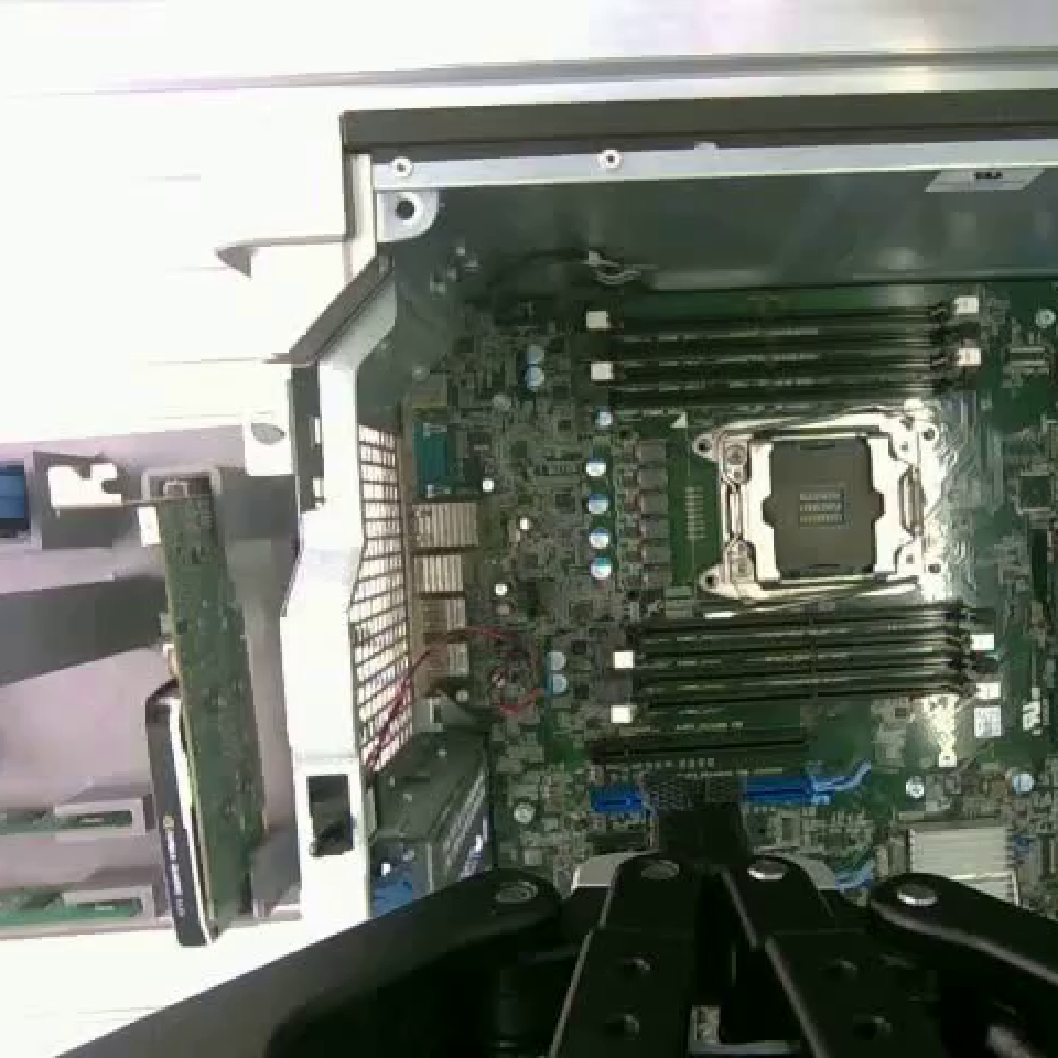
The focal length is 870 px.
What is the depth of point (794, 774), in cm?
36.2
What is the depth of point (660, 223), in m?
0.262
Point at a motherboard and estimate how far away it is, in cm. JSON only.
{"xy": [735, 530], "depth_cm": 35.4}
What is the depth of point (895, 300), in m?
0.356
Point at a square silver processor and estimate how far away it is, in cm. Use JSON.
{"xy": [823, 501], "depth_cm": 35.8}
